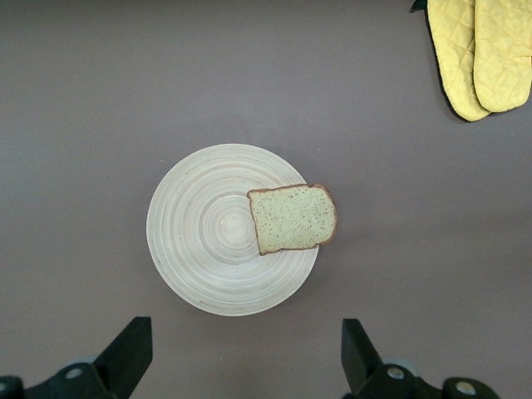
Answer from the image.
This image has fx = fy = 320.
(1) Would you need to slide right to line up with the bread located at (294, 216)?
Solution: yep
(2) How far to the side of the end effector does the plate located at (200, 226) lie in inches?
Solution: 4 inches left
(3) After a 10 inches push forward along its pointing axis, is the end effector still shy of the plate located at (200, 226)?
Solution: yep
(4) How far ahead along the tool axis is the bread located at (294, 216) from the TCP in inches?
Solution: roughly 15 inches
